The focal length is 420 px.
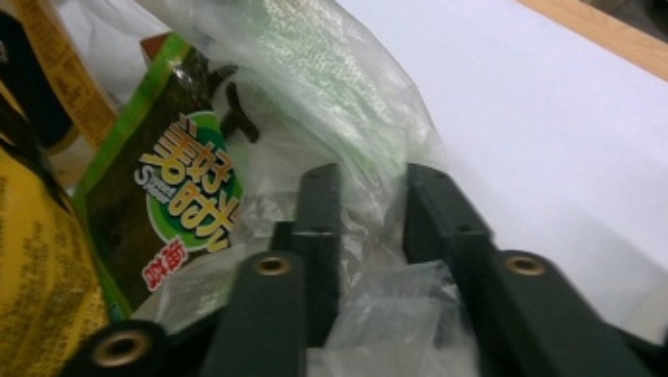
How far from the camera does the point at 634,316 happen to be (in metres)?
0.193

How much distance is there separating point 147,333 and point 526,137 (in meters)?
0.253

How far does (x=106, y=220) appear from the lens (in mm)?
165

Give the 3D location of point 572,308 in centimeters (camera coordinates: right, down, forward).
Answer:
(3.6, 1.8, 6.3)

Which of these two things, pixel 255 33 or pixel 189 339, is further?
pixel 255 33

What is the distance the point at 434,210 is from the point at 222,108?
9.1 cm

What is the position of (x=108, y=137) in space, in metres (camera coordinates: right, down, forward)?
(-0.091, -0.021, 0.168)

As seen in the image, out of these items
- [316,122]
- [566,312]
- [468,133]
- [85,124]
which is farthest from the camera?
[468,133]

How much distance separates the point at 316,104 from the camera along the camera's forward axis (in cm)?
12.3

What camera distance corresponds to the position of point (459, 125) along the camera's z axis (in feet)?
0.856

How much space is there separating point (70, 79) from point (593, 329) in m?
0.216

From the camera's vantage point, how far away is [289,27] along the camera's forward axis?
0.132 meters

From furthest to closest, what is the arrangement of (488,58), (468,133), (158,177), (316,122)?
(488,58), (468,133), (158,177), (316,122)

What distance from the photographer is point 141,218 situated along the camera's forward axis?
15.9 cm

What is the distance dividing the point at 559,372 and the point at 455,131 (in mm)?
219

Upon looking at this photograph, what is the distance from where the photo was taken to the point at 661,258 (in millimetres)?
215

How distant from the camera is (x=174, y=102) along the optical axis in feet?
0.512

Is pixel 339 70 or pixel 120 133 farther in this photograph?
pixel 120 133

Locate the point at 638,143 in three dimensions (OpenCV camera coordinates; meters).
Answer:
(0.194, -0.029, 0.263)

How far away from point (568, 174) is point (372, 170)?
0.180 m

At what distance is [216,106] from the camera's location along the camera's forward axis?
150mm

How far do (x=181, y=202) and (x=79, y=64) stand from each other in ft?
0.328

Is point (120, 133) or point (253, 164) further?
point (120, 133)
